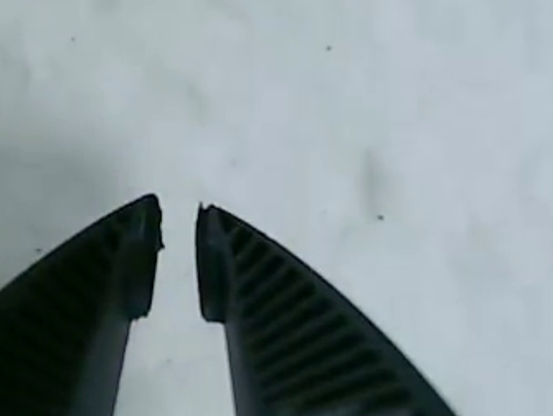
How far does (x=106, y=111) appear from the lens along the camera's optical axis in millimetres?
171

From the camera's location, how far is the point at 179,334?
0.175 meters

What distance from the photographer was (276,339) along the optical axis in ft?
0.351

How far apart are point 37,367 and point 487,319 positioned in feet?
0.428

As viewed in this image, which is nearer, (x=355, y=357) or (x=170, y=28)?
(x=355, y=357)

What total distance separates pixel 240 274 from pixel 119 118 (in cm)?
6.8

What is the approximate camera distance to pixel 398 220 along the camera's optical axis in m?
0.190

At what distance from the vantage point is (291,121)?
183 millimetres

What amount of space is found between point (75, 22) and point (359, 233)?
86 millimetres

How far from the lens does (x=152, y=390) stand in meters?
0.174

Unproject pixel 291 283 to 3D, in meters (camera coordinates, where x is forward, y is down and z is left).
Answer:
(0.118, 0.012, -0.002)

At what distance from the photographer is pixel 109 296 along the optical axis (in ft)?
0.369

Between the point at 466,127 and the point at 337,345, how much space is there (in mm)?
106

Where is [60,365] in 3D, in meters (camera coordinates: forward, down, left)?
(0.097, 0.021, 0.028)

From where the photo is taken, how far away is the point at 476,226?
19.6 centimetres

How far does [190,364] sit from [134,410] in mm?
16

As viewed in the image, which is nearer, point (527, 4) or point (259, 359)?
point (259, 359)

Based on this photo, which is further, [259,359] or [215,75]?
[215,75]

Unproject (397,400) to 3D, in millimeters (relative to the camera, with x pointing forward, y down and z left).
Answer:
(97, 24, -15)

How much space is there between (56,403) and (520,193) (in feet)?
0.468

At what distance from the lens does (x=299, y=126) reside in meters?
0.184
